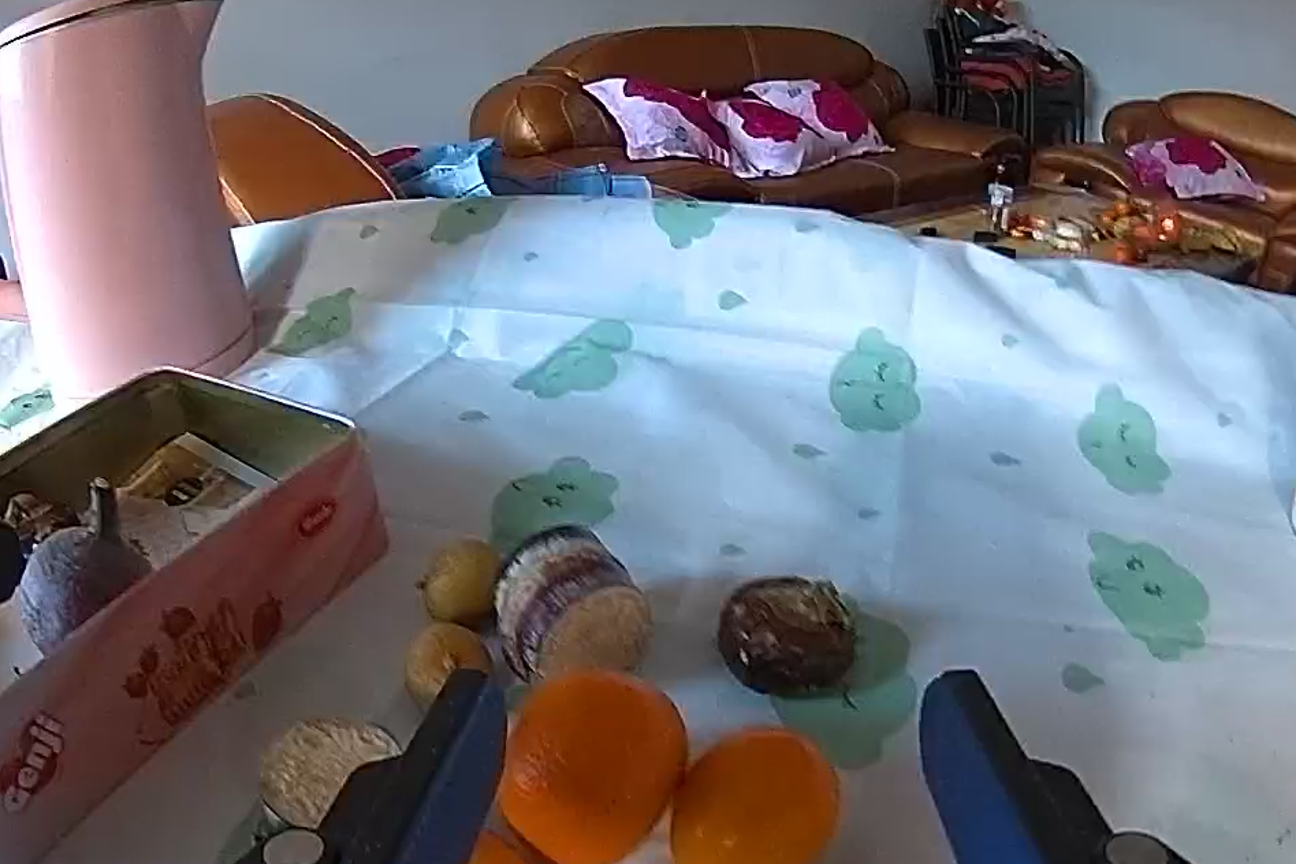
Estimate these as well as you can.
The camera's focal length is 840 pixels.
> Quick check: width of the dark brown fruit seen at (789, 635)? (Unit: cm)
4.0 centimeters
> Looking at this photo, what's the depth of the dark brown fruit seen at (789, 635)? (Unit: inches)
8.9 inches
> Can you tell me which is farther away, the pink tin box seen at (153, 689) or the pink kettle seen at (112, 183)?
the pink kettle
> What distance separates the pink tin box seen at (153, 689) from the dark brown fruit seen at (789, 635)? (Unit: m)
0.185 meters
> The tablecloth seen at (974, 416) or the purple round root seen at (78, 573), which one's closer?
the purple round root
